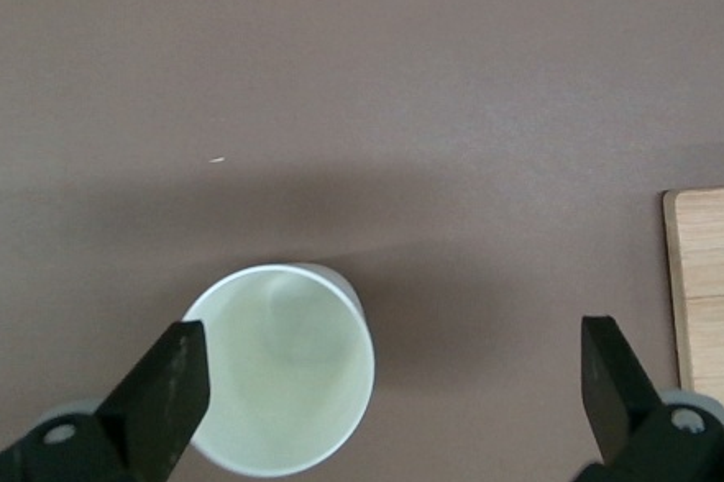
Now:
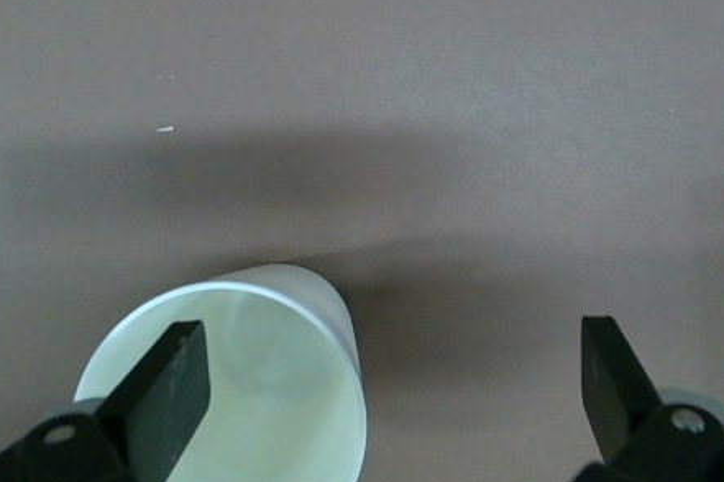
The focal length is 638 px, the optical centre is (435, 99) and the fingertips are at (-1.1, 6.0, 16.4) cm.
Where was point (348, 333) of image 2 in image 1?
[361, 308]
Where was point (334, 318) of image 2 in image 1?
[352, 294]
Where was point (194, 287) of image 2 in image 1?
[249, 270]
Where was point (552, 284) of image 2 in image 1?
[516, 278]
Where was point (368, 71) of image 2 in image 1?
[372, 114]
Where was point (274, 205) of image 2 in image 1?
[302, 218]
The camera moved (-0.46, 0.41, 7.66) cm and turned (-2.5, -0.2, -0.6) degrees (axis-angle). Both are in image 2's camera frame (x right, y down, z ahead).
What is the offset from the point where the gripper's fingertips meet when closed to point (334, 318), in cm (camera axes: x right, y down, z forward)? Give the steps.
Same point in image 1: (352, 294)
Lens distortion: small
Without the rotation = (352, 294) rotated by (2.5, 0.2, 0.6) degrees = (353, 263)
Parallax in y = 263 - 318 = -55 px
Pixels from centre = 263 - 99 = 164 px
Depth = (focal length · move down - pixels from centre · move ahead) / parallax = (638 · 0.41 - 164 · 7.66) / (-55) = (261.58 - 1256.24) / (-55) = -994.66 / (-55) = 18.1 cm
Right of the camera = (x - centre x) · depth / focal length = (334 - 435) · 18.1 / 638 = -2.9 cm
Down from the camera = (y - centre y) · depth / focal length = (318 - 99) · 18.1 / 638 = 6.2 cm
From the fingertips = (right, down, depth) - fingertips = (-2.9, 6.2, 18.1) - (-1.1, 6.0, 16.4) = (-1.8, 0.2, 1.7) cm
Between the fingers? no
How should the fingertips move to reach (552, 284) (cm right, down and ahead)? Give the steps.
Same point in image 1: (516, 278)
Lens distortion: small
Without the rotation = (516, 278) rotated by (2.5, 0.2, 0.6) degrees = (516, 249)
Parallax in x = 516 - 552 = -36 px
Pixels from centre = 516 - 435 = 81 px
Depth = (focal length · move right - pixels from centre · move ahead) / parallax = (638 · (-0.46) - 81 · 7.66) / (-36) = (-293.48 - 620.46) / (-36) = -913.94 / (-36) = 25.4 cm
Right of the camera = (x - centre x) · depth / focal length = (552 - 435) · 25.4 / 638 = 4.7 cm
Down from the camera = (y - centre y) · depth / focal length = (284 - 99) · 25.4 / 638 = 7.4 cm
From the fingertips = (right, down, depth) - fingertips = (4.7, 7.4, 25.4) - (-1.1, 6.0, 16.4) = (5.8, 1.4, 9.0) cm
Between the fingers? no
